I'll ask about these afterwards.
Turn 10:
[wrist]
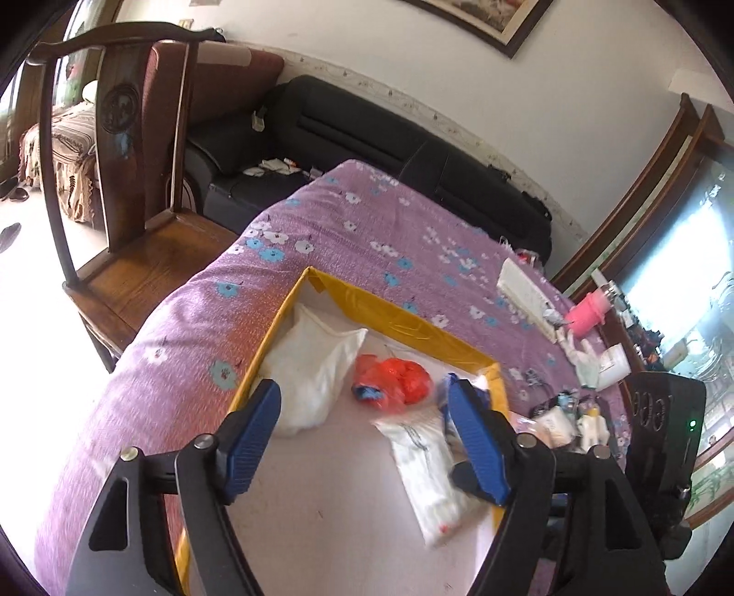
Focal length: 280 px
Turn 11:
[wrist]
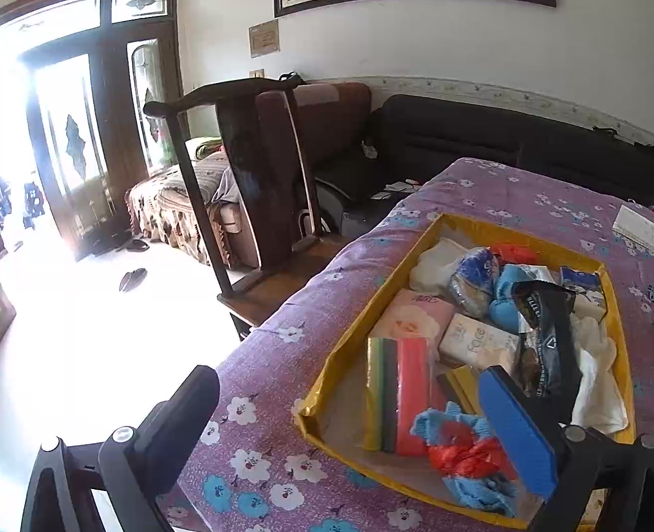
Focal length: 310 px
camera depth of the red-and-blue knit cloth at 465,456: 12.4 cm
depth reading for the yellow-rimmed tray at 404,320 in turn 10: 27.2 cm
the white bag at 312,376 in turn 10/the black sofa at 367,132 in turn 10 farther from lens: the black sofa
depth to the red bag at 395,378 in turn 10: 21.8 cm
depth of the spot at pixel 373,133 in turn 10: 126.8 cm
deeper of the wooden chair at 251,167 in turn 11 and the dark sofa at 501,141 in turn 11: the dark sofa
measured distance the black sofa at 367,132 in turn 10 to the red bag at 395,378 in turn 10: 142.6 cm
